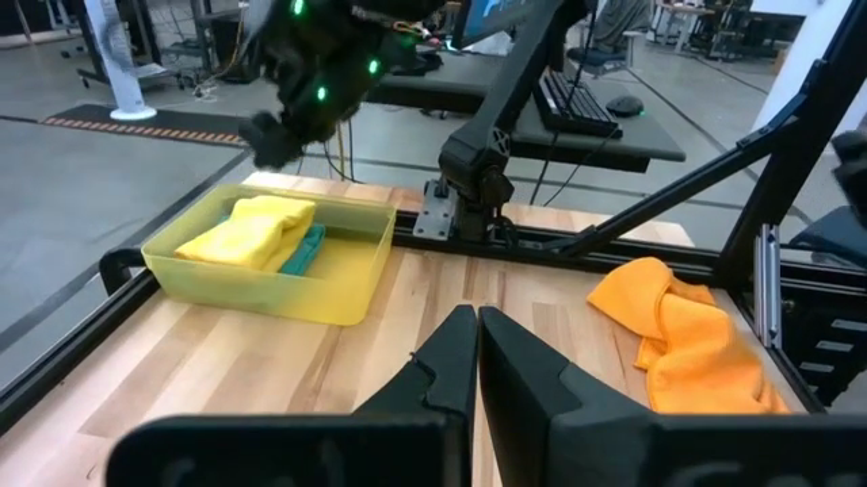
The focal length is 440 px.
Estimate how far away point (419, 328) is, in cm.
50.1
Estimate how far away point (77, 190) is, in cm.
235.9
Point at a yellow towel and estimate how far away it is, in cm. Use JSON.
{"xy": [254, 241], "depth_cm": 52.1}
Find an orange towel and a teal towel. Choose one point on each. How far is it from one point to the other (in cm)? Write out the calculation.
Orange towel: at (699, 363), depth ~ 43.4 cm
Teal towel: at (295, 261), depth ~ 55.8 cm
Difference in the image plane ~ 45.2 cm
Depth difference = 55.8 - 43.4 = 12.4 cm
Distance = sqrt(difference in the image plane**2 + depth difference**2) = sqrt(45.2**2 + 12.4**2) = 46.9 cm
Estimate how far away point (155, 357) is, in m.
0.436
